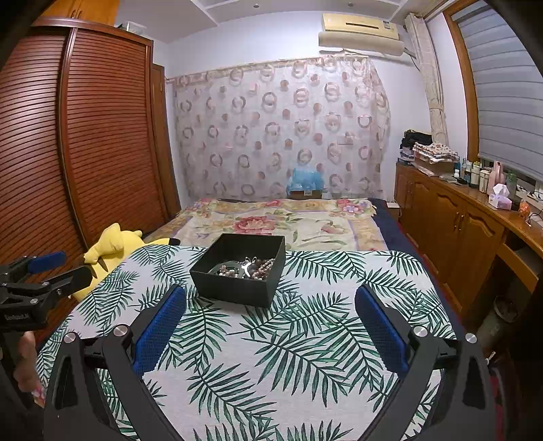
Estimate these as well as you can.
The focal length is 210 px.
Operator: Give me the depth of the spot at pixel column 147, row 367.
A) 3cm B) 13cm C) 1cm D) 6cm
Robot: D)
Operator: Can you tell if the spot at pixel column 255, row 89 is closer to the camera than the spot at pixel column 279, row 309?
A) Yes B) No
Robot: B)
Operator: I want to know how far the spot at pixel column 309, row 236 is from the spot at pixel column 180, row 381.
A) 55cm B) 94cm
Robot: B)
Operator: I need the actual distance from the spot at pixel column 255, row 89 to the spot at pixel column 279, row 309, not the on-screen one.
A) 83cm B) 347cm C) 216cm D) 134cm
Robot: C)
Operator: Need depth of the spot at pixel column 309, row 236 from the camera.
A) 106cm B) 221cm
Robot: A)
Operator: Please tell me the depth of the spot at pixel column 180, row 381 as seen from the camera.
A) 19cm B) 12cm C) 7cm D) 4cm
Robot: A)
